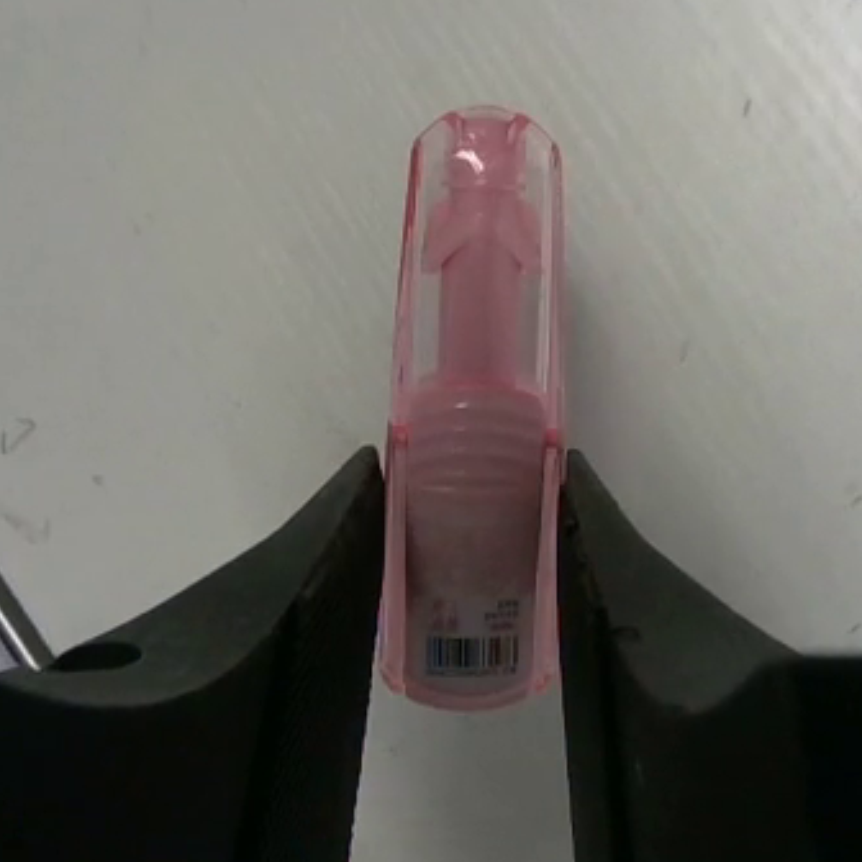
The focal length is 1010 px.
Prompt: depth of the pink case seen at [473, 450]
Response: 0.13 metres

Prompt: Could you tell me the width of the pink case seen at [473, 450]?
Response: 0.02 metres

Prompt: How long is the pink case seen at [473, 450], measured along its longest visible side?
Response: 0.08 metres

